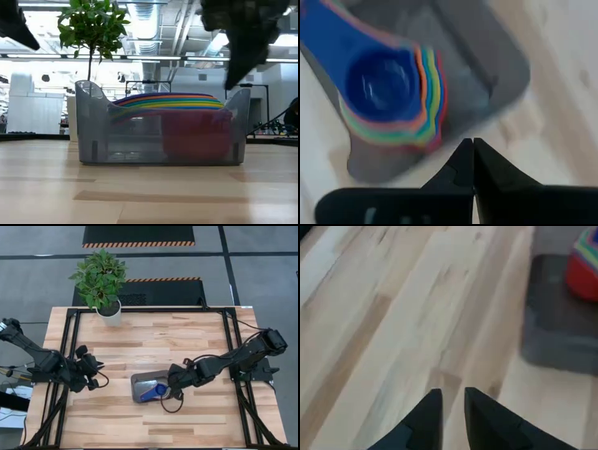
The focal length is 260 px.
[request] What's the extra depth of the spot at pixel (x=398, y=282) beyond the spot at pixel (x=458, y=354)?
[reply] around 0.066 m
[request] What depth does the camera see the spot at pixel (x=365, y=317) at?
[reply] around 0.357 m
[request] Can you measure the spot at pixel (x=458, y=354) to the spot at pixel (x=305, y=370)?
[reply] around 0.198 m
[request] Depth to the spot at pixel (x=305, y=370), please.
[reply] around 0.320 m
